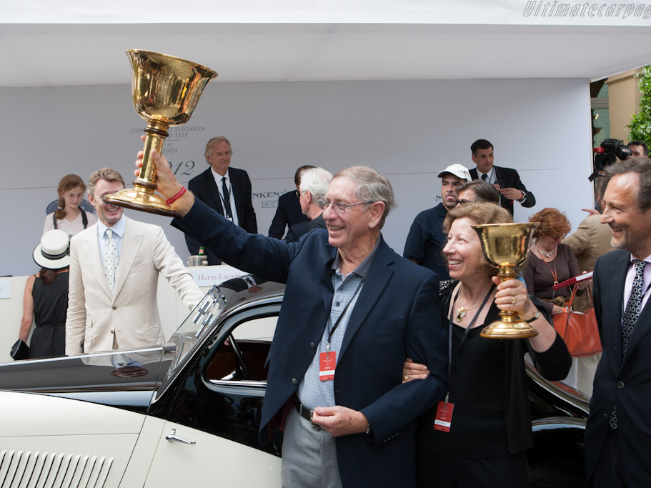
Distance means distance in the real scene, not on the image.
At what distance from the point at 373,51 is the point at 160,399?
15.1 ft

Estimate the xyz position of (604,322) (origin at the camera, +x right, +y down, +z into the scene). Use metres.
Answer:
(1.05, 0.29, 2.29)

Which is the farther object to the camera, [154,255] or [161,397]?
[154,255]

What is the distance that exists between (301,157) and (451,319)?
18.6 ft

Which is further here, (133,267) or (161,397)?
(133,267)

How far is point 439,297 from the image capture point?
2325 millimetres

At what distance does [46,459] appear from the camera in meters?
2.51

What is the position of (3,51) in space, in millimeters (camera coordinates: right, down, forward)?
(-2867, -1715, 5574)

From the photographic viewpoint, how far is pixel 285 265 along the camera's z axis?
2393mm

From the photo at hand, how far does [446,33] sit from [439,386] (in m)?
4.23

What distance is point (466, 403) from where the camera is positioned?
2.15m

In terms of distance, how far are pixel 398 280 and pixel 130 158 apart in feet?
19.6

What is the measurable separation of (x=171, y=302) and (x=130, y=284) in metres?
2.39

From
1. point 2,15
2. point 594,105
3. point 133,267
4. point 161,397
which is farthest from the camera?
point 594,105

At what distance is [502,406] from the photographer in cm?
215

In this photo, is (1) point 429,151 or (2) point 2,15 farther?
(1) point 429,151

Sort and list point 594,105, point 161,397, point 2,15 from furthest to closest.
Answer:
point 594,105
point 2,15
point 161,397

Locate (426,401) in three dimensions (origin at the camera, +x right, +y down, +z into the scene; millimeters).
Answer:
(342, 532, 2085)

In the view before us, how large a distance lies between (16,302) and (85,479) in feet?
12.9

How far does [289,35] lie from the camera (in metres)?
5.39

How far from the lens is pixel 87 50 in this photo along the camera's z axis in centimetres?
568

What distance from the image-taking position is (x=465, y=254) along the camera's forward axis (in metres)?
2.22

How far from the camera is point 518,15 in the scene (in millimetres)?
4981
